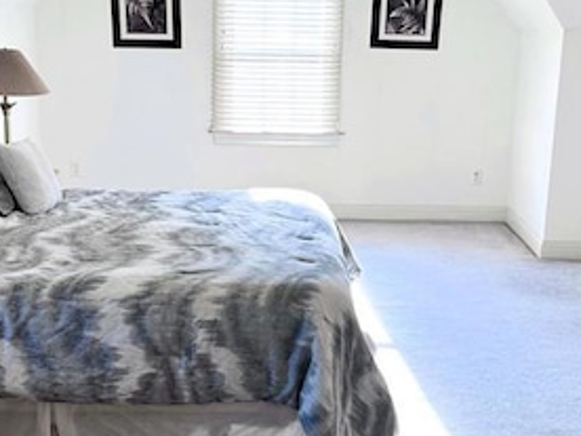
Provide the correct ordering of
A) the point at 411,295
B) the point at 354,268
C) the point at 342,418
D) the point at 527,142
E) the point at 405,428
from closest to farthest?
the point at 342,418, the point at 405,428, the point at 354,268, the point at 411,295, the point at 527,142

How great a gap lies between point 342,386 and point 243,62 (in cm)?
406

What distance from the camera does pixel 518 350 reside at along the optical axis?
398 centimetres

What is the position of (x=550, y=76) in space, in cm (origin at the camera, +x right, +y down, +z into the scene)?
(164, -89, 564)

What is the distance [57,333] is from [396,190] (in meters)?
4.18

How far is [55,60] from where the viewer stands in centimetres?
636

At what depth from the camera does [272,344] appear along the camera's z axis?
8.95 feet

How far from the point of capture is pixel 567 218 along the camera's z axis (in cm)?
561

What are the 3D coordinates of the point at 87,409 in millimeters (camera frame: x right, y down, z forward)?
(-657, 620, 2846)

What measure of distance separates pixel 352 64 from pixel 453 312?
249 centimetres

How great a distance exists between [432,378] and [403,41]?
3300 mm

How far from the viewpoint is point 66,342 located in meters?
2.72

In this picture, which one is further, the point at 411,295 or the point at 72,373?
the point at 411,295

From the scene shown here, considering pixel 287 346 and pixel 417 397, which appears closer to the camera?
pixel 287 346

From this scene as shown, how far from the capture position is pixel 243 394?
2760 mm

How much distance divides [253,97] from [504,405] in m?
3.62

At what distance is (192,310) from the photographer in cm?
275

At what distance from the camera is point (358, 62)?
6.36 meters

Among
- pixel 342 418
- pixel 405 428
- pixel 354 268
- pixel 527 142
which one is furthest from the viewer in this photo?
pixel 527 142

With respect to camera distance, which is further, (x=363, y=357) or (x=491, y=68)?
(x=491, y=68)

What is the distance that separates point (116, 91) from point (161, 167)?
2.05 ft

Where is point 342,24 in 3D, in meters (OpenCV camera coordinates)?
(0.36, -1.36, 6.31)

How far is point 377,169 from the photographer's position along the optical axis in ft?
21.4
